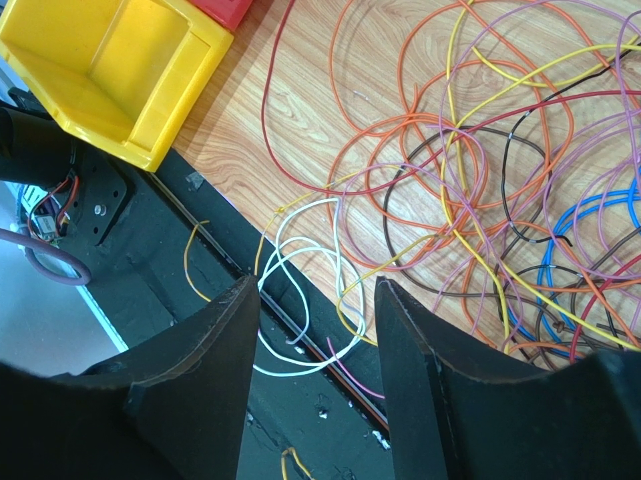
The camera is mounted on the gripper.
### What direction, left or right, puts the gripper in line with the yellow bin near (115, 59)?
left

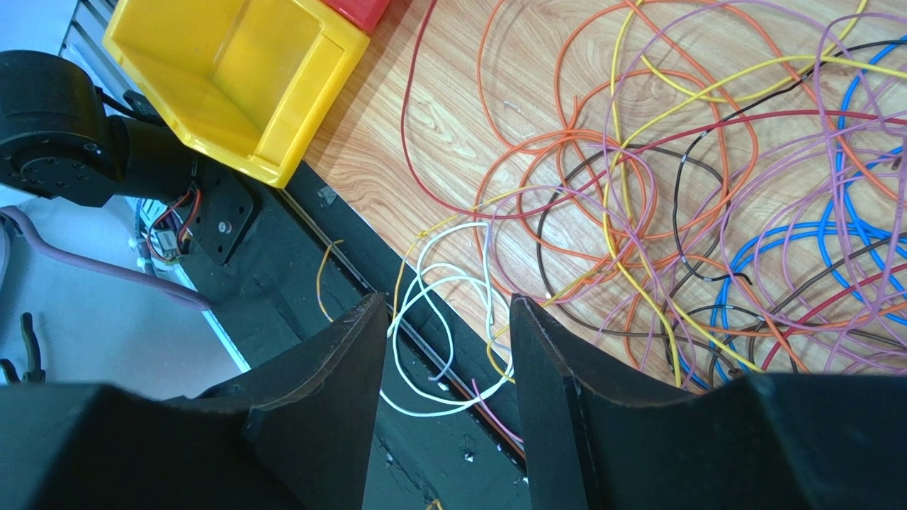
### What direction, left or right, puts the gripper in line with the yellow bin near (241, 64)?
left

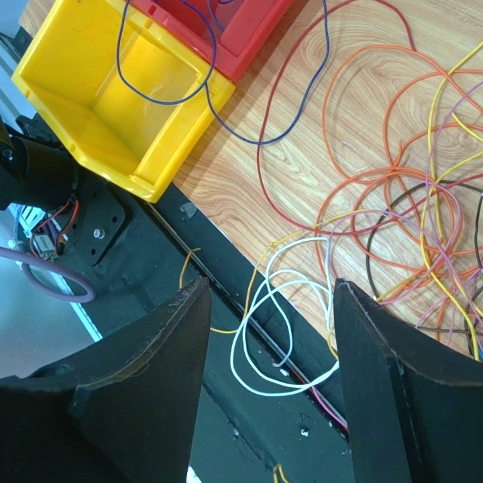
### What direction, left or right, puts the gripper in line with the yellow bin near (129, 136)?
left

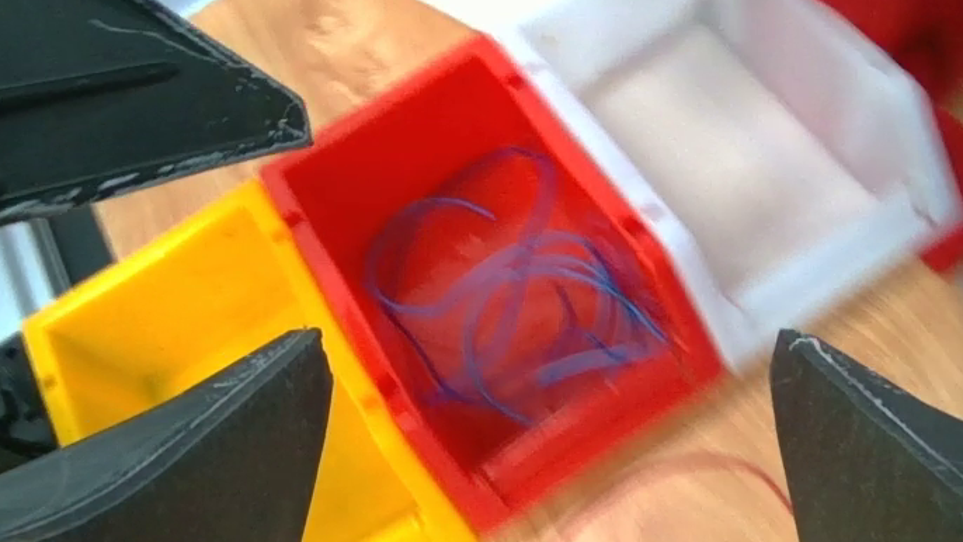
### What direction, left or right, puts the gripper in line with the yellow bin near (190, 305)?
left

